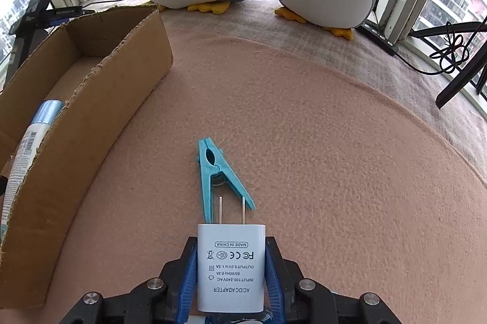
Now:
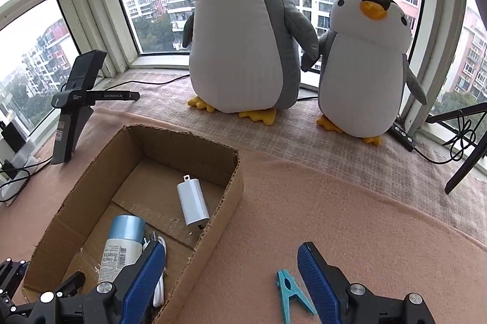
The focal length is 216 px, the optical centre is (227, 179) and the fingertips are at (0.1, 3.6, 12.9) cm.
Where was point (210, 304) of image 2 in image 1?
[114, 189]
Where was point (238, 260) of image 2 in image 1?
[154, 134]
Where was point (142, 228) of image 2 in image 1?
[59, 112]
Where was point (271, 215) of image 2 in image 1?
[202, 84]
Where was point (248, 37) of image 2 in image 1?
out of view
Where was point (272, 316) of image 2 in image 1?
[188, 207]
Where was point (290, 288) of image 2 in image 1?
[213, 162]
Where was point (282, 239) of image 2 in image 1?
[212, 108]
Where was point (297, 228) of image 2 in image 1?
[234, 97]
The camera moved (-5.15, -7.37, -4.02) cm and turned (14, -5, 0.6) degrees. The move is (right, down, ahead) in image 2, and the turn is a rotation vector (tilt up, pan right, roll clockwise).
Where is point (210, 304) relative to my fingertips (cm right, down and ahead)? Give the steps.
In image 1: (114, 189)
Lens distortion: too large to triangulate
Depth by eye ≈ 17.8 cm
Right of the camera ≈ -1.6 cm
Down from the camera ≈ 11.7 cm
From the fingertips = (right, down, depth) - fingertips = (-1.6, 11.7, 17.8) - (0.1, 3.6, 12.9) = (-1.7, 8.1, 4.9) cm
Is that point where the fingertips would close? no
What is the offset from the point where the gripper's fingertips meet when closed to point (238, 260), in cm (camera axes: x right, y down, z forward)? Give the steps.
In image 1: (154, 134)
Lens distortion: too large to triangulate
Depth by eye ≈ 19.9 cm
Right of the camera ≈ 1.1 cm
Down from the camera ≈ 7.9 cm
From the fingertips = (right, down, depth) - fingertips = (1.1, 7.9, 19.9) - (0.1, 3.6, 12.9) = (1.0, 4.3, 7.0) cm
Is that point where the fingertips would close? no
